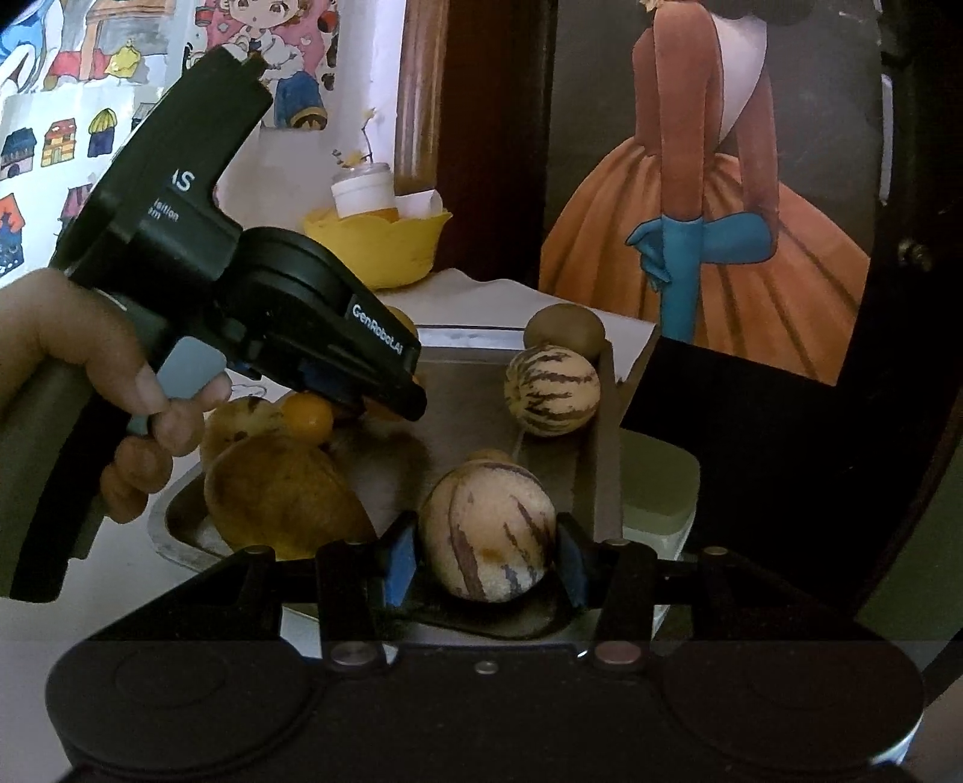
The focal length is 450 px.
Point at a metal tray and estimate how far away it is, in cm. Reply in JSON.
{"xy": [392, 463], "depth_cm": 23.1}
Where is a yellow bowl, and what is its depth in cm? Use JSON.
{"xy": [386, 254], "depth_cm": 50.8}
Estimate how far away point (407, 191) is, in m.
0.620
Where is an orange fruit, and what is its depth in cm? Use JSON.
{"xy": [309, 414], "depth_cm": 22.2}
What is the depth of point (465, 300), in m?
0.534
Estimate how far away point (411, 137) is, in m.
0.579
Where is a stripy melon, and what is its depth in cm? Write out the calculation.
Pixel: (553, 389)
Opposite edges: (504, 391), (600, 391)
Size in pixels = 600 - 504 = 96 px
True size ~ 5.1 cm
Depth = focal length * true size / size in pixels = 450 * 5.1 / 96 = 23.9 cm
